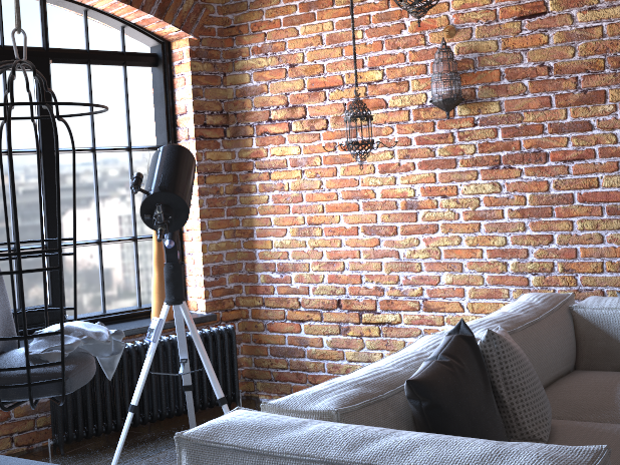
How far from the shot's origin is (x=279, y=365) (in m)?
5.23

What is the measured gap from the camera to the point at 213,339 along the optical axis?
5.00m

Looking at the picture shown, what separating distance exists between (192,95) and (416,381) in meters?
3.33

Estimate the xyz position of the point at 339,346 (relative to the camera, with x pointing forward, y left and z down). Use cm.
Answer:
(498, -17, 63)

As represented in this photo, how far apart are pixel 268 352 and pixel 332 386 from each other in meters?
2.72

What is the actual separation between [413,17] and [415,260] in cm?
127

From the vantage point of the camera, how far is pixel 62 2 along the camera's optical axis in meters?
4.94

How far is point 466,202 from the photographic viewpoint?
4471 mm

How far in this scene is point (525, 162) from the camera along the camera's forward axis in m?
4.28

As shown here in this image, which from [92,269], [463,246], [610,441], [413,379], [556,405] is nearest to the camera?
[413,379]

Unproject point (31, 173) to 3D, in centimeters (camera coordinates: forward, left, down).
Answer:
(4087, 1248, -267)

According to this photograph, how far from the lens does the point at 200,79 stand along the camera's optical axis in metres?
5.17

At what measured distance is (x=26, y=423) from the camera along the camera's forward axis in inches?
181

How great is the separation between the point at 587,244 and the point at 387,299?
3.74ft

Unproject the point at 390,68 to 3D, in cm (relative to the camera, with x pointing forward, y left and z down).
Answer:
(465, -43, -87)

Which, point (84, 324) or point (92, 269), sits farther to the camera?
point (92, 269)

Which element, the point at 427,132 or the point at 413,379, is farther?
the point at 427,132

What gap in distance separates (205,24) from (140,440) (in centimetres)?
234

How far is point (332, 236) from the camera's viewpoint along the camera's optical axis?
4.95m

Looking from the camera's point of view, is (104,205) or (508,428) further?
(104,205)

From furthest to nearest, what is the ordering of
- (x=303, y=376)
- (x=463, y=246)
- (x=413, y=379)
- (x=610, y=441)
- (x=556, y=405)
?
(x=303, y=376) > (x=463, y=246) > (x=556, y=405) > (x=610, y=441) > (x=413, y=379)

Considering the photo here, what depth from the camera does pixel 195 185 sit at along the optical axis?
17.1 feet

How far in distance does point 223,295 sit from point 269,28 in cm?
157
